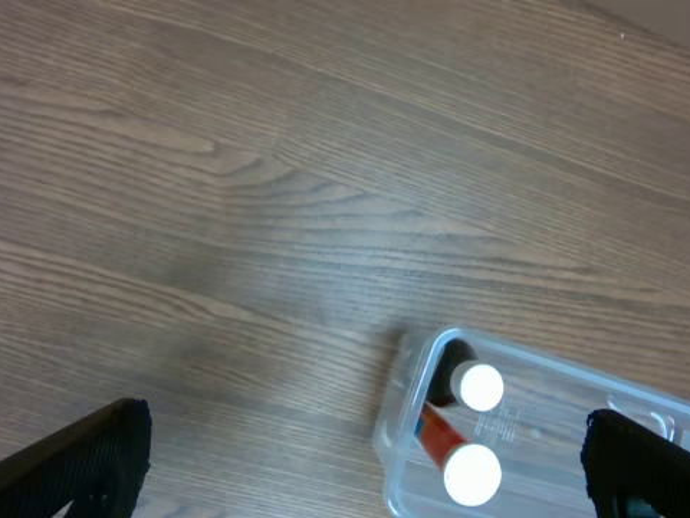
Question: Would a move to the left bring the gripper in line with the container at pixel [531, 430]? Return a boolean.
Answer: False

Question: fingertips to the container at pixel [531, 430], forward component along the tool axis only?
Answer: 24.6 centimeters.

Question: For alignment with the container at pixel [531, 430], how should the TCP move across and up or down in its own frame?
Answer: 15.2 centimeters to the right, 25.7 centimeters down.

